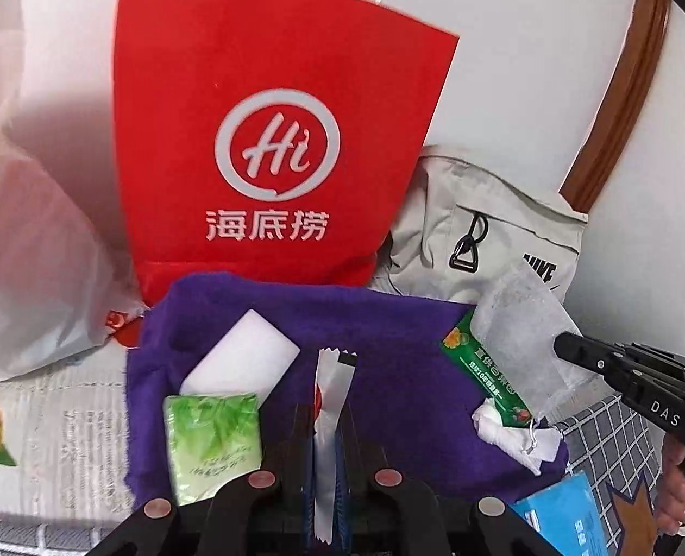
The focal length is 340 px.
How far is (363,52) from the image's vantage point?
18.4cm

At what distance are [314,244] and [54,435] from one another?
0.875ft

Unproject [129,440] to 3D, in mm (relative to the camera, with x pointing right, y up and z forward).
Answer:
(-132, -96, 157)

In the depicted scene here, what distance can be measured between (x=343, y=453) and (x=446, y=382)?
0.807 feet

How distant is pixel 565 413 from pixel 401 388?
229 mm

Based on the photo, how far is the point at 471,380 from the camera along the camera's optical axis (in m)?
0.311

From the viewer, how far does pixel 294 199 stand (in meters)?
0.248

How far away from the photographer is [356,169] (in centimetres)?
24.6

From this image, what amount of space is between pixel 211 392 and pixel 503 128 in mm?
505

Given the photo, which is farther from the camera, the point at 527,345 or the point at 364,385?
the point at 364,385

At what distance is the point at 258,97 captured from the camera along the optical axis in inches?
7.31

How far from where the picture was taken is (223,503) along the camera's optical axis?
6.0 cm

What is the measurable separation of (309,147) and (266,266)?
4.40 inches

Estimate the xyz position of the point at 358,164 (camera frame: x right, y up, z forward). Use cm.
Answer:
(1.3, 8.6, 24.4)

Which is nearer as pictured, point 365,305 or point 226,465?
point 226,465

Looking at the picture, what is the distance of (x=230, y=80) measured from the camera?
0.564 ft

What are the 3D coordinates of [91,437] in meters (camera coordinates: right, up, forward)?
(-0.182, -0.109, 0.170)

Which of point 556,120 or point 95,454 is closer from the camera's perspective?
point 95,454

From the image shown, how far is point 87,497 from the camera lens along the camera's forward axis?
13.7 centimetres

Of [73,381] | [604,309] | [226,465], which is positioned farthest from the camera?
[604,309]

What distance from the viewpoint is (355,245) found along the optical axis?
299 millimetres

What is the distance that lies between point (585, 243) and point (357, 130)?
1.991 feet

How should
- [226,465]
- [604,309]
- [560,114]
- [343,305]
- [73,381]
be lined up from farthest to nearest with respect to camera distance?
[604,309] > [560,114] > [343,305] > [73,381] > [226,465]
